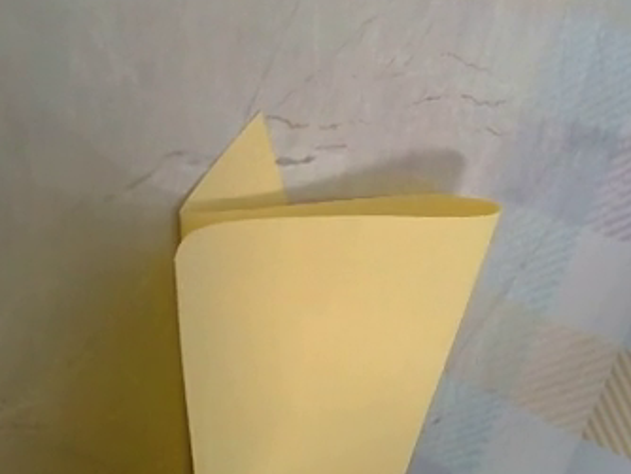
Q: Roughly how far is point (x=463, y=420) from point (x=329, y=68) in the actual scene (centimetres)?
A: About 16.1 cm
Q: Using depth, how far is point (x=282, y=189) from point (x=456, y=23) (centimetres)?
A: About 4.5 cm
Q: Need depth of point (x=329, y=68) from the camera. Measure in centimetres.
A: About 9.0 cm
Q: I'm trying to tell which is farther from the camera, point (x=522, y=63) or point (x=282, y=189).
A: Point (x=522, y=63)
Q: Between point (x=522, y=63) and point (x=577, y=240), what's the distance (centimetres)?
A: About 13.8 cm
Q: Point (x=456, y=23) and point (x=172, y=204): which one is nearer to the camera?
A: Point (x=172, y=204)
